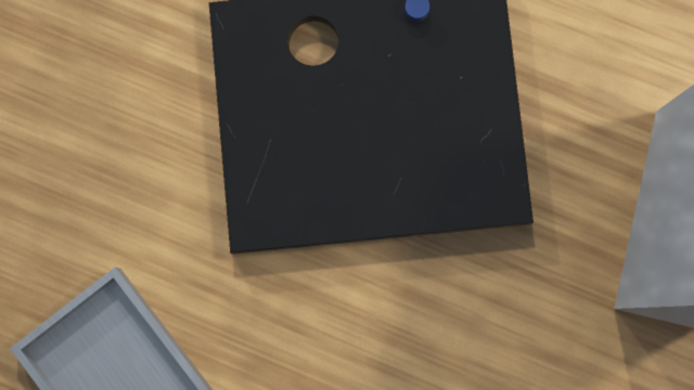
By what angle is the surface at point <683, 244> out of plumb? 0 degrees
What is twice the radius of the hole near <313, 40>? 1.0 inches
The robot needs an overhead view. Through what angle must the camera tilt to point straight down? 7 degrees
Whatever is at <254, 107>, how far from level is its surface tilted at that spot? 0 degrees
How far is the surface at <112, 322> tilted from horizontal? 0 degrees
